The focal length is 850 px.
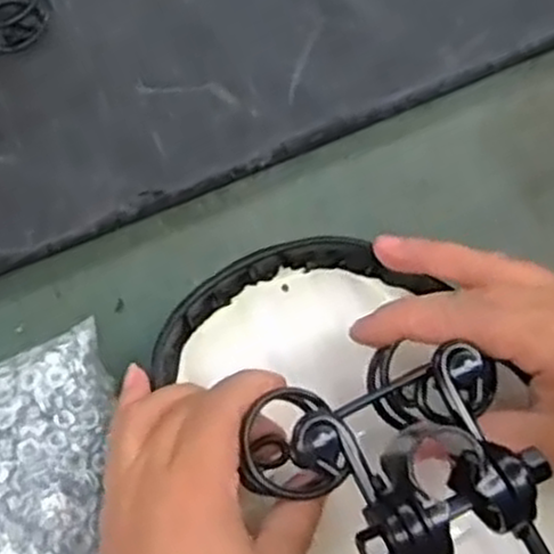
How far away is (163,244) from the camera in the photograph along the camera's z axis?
0.466 meters

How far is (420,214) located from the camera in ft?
1.620

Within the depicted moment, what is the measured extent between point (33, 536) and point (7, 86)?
0.815 feet

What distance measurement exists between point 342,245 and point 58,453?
16.6 cm

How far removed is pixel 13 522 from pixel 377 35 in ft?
1.088

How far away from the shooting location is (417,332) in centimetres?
34.2

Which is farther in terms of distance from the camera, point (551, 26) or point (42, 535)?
point (551, 26)

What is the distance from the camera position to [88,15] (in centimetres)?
48.8

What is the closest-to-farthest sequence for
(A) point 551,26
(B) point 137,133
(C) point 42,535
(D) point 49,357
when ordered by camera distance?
(C) point 42,535 → (D) point 49,357 → (B) point 137,133 → (A) point 551,26

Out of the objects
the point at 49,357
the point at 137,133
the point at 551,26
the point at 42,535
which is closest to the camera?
the point at 42,535

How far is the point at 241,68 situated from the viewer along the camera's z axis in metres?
0.487

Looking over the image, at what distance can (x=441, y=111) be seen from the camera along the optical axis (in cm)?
50.8

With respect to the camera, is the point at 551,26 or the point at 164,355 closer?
the point at 164,355

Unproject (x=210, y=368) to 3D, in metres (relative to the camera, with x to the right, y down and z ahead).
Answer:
(-0.031, 0.043, 0.394)

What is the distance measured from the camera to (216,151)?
46.9cm

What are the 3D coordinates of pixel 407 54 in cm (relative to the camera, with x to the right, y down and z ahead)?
(7.3, -12.6, 49.9)

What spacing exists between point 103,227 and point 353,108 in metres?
0.155

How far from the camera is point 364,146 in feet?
1.635

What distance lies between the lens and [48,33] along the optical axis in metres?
0.482

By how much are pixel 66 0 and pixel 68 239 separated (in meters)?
0.146

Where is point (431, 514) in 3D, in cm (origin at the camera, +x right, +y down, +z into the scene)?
(5.2, 8.0, 29.0)

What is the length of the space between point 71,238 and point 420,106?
0.215 m
